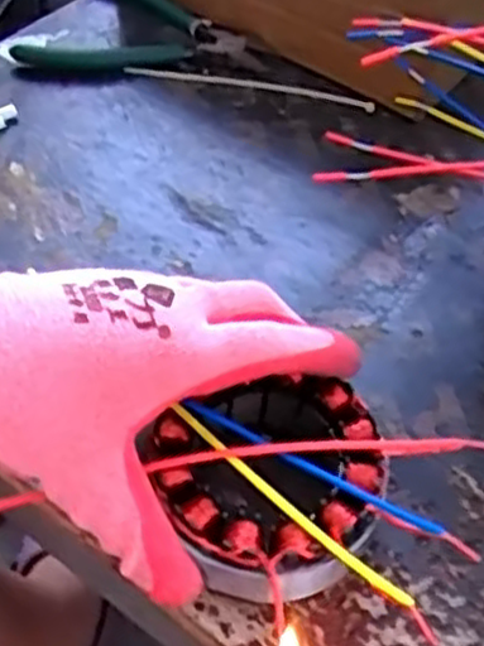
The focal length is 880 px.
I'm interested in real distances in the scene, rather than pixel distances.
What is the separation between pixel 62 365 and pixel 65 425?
19 mm

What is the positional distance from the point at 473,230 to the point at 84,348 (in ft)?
0.814

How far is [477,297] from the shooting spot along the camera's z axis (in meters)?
0.420

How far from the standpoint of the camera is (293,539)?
29.7cm

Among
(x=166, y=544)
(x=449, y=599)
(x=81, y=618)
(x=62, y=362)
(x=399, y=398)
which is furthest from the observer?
(x=81, y=618)

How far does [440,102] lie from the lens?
1.620 feet

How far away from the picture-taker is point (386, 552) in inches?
13.21

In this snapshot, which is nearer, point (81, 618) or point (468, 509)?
point (468, 509)

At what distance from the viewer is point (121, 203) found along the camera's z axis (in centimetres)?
43.4

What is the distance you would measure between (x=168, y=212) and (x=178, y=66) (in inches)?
4.60

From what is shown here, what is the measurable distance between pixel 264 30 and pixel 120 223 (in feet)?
0.576

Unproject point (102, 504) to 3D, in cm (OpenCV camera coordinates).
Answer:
(-4.4, 5.7, 28.4)

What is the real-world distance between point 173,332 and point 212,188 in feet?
0.580

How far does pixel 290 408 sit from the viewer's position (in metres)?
0.342

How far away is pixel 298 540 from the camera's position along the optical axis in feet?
0.976

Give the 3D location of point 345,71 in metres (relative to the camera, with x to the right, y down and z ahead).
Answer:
(0.060, -0.145, 0.495)

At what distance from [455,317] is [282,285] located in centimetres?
8.2

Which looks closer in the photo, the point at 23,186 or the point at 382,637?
the point at 382,637

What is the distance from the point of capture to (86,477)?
0.278 m

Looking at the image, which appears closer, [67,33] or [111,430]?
[111,430]

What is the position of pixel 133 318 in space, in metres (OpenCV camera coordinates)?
(-0.035, -0.002, 0.282)

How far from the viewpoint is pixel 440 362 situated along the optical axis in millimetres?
393

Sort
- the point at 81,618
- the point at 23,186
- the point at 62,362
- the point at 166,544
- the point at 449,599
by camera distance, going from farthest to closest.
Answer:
1. the point at 81,618
2. the point at 23,186
3. the point at 449,599
4. the point at 166,544
5. the point at 62,362
